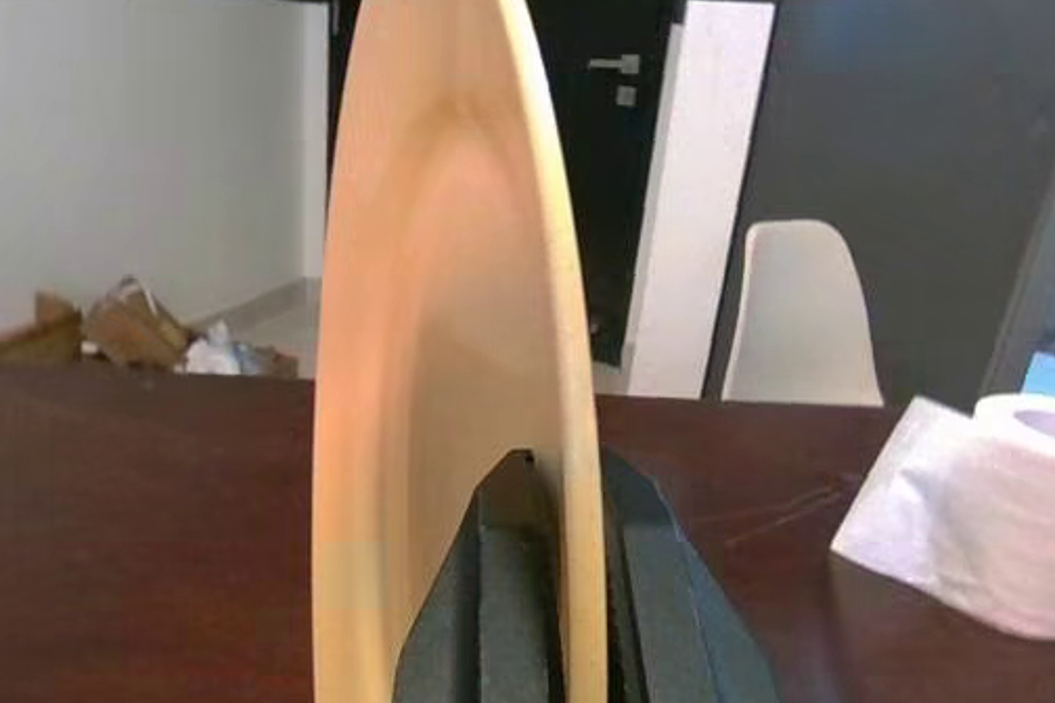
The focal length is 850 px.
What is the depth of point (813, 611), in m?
0.41
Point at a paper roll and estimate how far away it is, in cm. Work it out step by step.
Position in the image: (993, 509)
Opposite edges: (950, 604), (1045, 398)
Size in the image = sqrt((1045 - 950)^2 + (604 - 398)^2) = 227 px
Real size: about 11.0 cm
Depth = focal length * real size / size in the image = 850 * 11.0 / 227 = 41.2 cm
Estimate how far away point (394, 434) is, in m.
0.20
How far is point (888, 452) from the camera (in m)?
0.46
